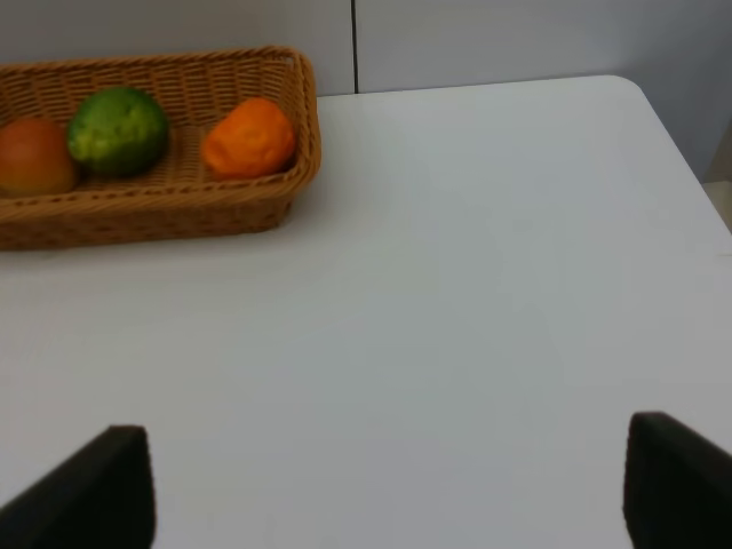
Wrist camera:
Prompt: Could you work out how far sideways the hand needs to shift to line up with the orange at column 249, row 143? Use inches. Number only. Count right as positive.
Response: -3.4

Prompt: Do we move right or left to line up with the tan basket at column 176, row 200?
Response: left

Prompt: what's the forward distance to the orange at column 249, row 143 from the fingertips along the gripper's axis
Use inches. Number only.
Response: 16.4

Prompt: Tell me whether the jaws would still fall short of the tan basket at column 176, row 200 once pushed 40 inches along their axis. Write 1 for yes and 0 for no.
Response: 0

